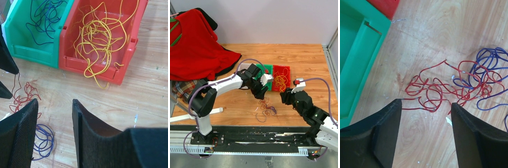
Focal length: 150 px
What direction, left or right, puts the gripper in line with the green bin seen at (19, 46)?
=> Left for the green bin seen at (19, 46).
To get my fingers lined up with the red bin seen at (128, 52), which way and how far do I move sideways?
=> Looks like 10.6 cm right.
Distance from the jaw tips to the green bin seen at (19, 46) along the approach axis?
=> About 18.4 cm.
